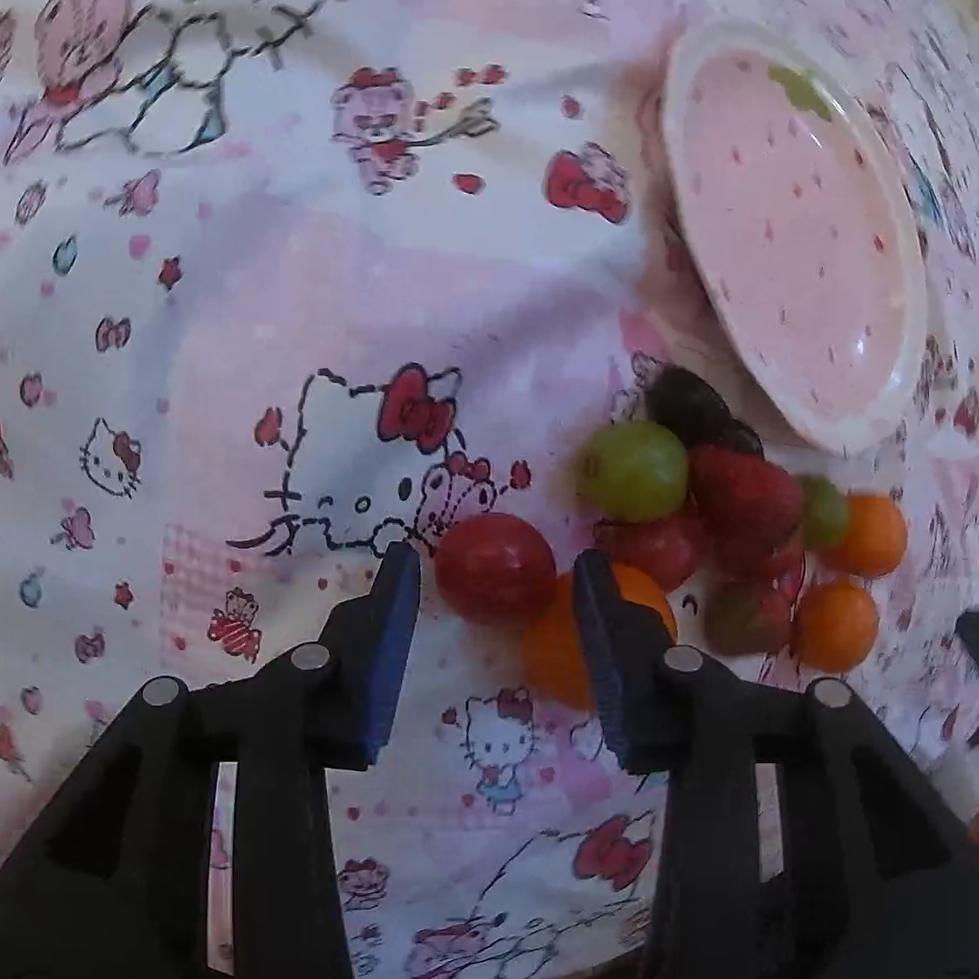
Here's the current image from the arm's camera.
Q: If the image were rotated 180 degrees, which side of the orange fruit at <834, 617> would the red tomato at <492, 565> be on, right or left?
A: right
Q: If arms enter from the left and right edges of the photo and the nearer arm always does the grasp, should the right arm take the orange fruit at <834, 617>?
A: yes
Q: Cutting a taut straight cable from the camera to each object, which object, the red tomato at <492, 565> or the orange fruit at <834, 617>, gets the longer cable?
A: the orange fruit
